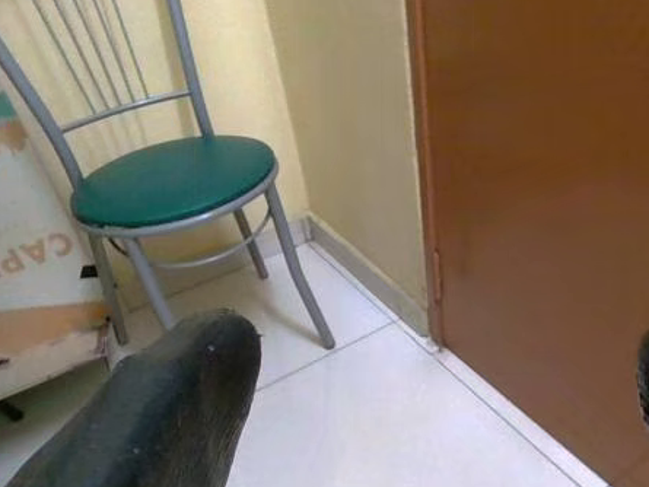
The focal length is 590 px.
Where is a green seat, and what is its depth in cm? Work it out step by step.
Position in the image: (172, 181)
Edges: (71, 206), (273, 156)
Span in the image = sqrt((273 - 71)**2 + (206 - 156)**2) = 208 px
True span ~ 33.2 cm
Distance from the camera = focal length * true span / span in the image = 590 * 33.2 / 208 = 94.2 cm
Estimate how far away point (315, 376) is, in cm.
115.6
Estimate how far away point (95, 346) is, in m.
1.124
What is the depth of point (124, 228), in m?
0.889
